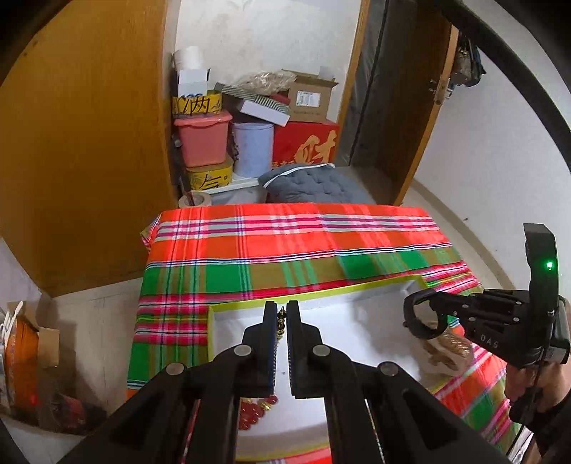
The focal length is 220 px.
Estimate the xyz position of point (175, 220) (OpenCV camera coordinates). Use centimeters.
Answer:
(-17.6, -4.7, 32.7)

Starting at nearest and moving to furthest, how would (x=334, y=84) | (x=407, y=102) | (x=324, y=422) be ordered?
(x=324, y=422)
(x=334, y=84)
(x=407, y=102)

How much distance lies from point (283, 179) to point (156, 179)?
1.670 ft

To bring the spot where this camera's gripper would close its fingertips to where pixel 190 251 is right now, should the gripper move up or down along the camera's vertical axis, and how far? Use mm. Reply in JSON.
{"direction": "up", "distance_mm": 32}

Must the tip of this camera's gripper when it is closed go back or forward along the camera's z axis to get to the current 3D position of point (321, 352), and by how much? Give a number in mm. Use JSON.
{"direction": "back", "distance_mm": 59}

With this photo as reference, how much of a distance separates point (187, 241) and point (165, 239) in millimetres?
37

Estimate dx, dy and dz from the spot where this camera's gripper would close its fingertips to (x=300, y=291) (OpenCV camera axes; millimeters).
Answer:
(22, 18, 137)

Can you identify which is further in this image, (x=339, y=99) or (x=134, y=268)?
(x=339, y=99)

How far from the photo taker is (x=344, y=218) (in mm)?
381

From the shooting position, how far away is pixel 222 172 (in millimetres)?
839

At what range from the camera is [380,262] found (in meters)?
0.32

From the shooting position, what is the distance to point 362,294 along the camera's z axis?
0.26 metres

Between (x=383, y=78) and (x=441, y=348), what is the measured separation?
195.1 centimetres

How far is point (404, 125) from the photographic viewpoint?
155.8 cm

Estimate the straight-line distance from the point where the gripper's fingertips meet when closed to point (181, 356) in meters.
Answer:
0.14

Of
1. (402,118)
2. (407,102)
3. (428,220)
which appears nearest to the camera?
(428,220)

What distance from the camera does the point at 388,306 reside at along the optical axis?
262mm

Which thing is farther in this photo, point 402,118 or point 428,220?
point 402,118

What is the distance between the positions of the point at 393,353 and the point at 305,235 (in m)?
0.21

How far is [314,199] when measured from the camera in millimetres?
782

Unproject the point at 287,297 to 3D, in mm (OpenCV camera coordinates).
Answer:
(5, 49, 223)

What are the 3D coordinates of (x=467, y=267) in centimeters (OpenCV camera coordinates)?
(38.9, 3.8, 33.9)

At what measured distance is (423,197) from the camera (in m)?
1.68

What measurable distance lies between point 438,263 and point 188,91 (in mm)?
910

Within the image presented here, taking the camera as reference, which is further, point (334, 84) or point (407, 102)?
point (407, 102)

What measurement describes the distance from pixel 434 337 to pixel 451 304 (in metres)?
0.04

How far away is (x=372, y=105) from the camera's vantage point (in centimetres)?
141.6
